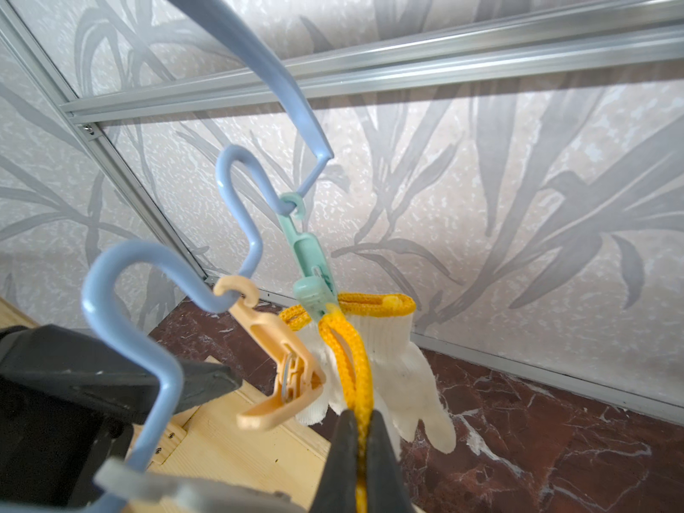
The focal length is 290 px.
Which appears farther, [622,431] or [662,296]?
[622,431]

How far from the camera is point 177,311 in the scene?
68.9 centimetres

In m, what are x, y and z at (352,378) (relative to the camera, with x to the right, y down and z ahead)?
(0.004, 0.039, 0.100)

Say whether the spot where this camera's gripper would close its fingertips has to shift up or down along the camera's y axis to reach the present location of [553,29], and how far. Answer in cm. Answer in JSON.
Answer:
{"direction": "up", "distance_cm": 18.4}

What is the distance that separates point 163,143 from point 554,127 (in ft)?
1.84

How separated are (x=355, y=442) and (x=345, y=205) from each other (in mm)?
349

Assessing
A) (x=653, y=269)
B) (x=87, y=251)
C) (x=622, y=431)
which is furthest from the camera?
(x=87, y=251)

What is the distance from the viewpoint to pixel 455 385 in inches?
16.17

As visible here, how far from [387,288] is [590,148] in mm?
309

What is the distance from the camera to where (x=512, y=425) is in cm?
35.8

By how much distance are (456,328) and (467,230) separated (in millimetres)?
183

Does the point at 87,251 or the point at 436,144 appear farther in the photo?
the point at 87,251

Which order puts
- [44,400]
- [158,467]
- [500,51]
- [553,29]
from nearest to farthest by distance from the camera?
[44,400]
[553,29]
[500,51]
[158,467]

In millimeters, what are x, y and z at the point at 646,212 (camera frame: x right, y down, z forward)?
(272, -36, 241)

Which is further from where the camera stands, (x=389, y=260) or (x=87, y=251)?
(x=87, y=251)

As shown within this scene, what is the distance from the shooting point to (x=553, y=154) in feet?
0.82

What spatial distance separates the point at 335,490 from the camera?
6.4 cm

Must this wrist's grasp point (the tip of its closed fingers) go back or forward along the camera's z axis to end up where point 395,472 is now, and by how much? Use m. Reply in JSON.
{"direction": "back", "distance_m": 0.026}

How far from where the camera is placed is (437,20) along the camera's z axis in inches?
9.14

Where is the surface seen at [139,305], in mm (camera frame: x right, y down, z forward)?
(-465, 106, 695)

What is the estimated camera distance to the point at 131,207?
0.65m

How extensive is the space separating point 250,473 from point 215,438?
0.273 feet

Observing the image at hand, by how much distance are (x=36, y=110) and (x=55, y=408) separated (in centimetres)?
62.3

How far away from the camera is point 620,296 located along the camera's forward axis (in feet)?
0.97

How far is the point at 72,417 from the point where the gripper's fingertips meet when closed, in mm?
135

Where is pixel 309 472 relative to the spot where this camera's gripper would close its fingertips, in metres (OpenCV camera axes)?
(-0.047, 0.213, 0.285)

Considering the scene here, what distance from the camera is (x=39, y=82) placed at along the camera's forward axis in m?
0.51
